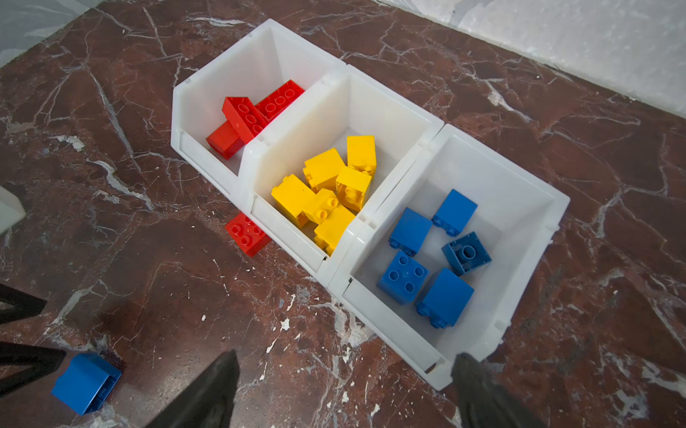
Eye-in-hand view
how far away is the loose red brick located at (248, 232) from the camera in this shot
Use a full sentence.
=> Along the camera's viewing axis, the loose red brick located at (248, 232) is 271 millimetres out.
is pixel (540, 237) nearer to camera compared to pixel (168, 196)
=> Yes
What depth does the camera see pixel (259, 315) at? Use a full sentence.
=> In camera coordinates, pixel (259, 315) has a depth of 256 millimetres.
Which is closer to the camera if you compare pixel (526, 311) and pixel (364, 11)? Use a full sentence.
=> Comparing how far pixel (526, 311) and pixel (364, 11) are from the camera, the nearer is pixel (526, 311).
